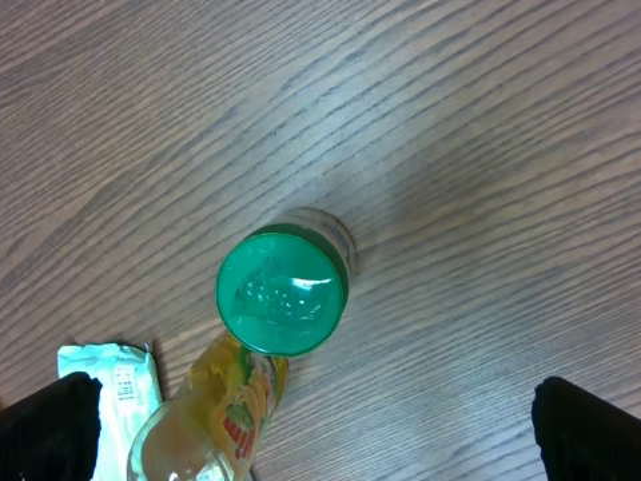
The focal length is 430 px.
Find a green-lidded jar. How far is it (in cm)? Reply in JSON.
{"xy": [285, 273], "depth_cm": 20.9}
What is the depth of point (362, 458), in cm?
32.1
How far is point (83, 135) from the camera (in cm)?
29.7
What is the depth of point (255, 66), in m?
0.27
